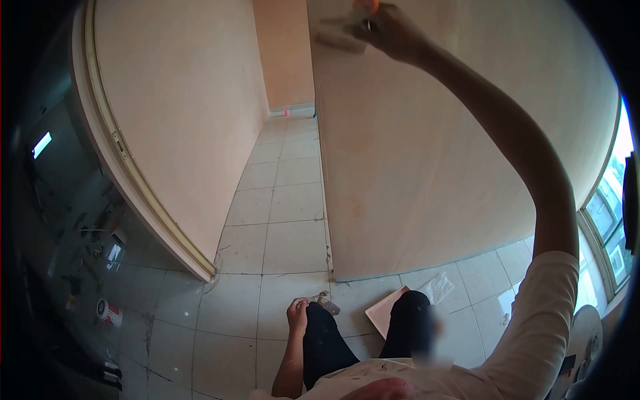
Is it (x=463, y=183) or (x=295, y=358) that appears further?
(x=463, y=183)

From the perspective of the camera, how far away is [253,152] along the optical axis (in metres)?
1.965

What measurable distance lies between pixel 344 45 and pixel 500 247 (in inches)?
59.59

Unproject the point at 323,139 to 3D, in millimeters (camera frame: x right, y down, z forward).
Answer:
(-5, -151, 471)

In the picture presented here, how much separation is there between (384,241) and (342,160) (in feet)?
1.447

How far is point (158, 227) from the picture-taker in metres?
0.684

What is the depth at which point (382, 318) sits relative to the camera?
2.823 ft

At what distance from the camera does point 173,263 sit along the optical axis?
3.381ft

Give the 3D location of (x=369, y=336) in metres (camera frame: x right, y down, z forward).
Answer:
(0.205, 0.629, 0.800)

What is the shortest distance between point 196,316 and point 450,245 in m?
1.433

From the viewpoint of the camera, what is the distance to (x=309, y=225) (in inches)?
53.69

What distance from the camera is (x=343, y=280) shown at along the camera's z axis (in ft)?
3.442

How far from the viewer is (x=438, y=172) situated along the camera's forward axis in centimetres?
57.9

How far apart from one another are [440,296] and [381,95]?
3.360ft

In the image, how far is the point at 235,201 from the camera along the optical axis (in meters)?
1.508

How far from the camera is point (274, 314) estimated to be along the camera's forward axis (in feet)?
3.054

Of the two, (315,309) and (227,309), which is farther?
(227,309)

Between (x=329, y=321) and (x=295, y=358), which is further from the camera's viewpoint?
(x=329, y=321)

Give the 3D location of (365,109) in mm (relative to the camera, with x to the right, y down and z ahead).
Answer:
(88, -207, 414)

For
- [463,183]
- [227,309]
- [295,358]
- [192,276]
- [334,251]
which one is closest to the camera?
[295,358]

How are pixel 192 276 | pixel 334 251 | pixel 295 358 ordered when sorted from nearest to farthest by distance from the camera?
pixel 295 358 < pixel 334 251 < pixel 192 276

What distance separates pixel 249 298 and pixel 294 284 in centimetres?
26.8

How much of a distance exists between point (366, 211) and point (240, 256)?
907 mm
